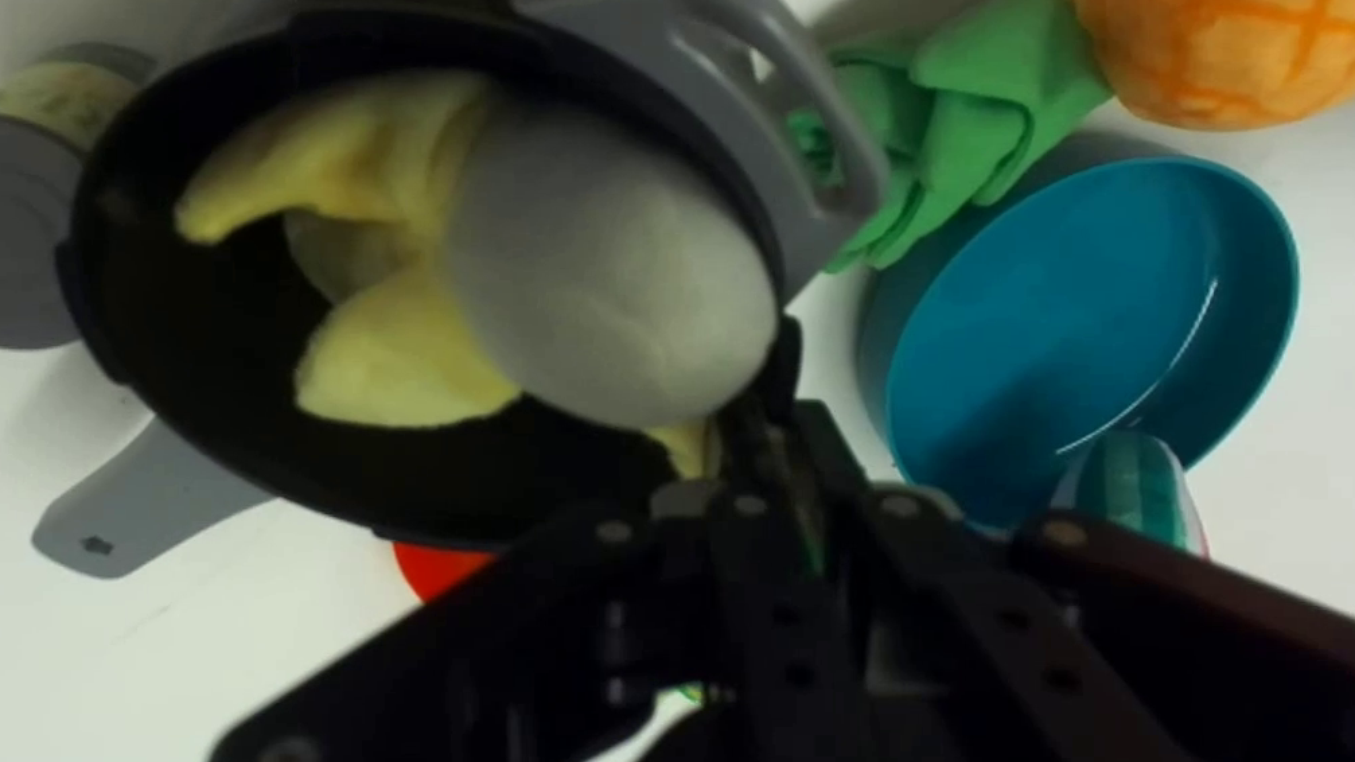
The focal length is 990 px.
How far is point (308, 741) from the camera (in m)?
0.09
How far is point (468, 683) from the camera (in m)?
0.10
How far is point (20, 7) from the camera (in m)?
0.21
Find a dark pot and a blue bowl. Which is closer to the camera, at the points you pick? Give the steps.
Dark pot: at (175, 323), depth ≈ 16.5 cm
Blue bowl: at (1089, 308), depth ≈ 28.3 cm
Compare the depths: 16.5 < 28.3
Closer: dark pot
